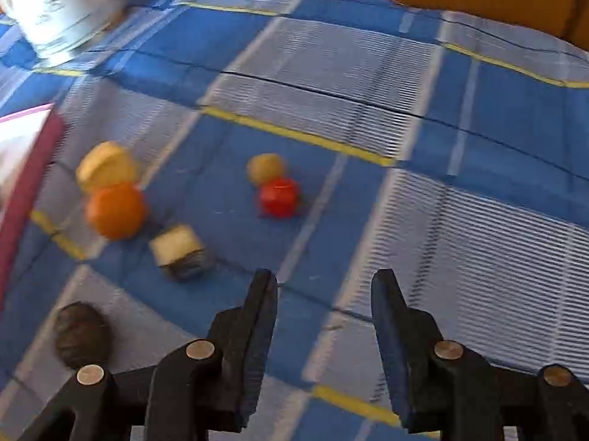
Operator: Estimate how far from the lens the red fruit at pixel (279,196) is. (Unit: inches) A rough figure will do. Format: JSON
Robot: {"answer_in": 9}
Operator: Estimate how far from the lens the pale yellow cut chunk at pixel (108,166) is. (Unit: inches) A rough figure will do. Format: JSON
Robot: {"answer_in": 10}
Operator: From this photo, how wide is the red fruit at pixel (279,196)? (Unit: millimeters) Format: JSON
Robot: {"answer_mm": 25}
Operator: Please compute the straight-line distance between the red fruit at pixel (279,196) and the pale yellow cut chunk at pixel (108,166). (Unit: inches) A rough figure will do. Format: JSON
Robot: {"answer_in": 5}
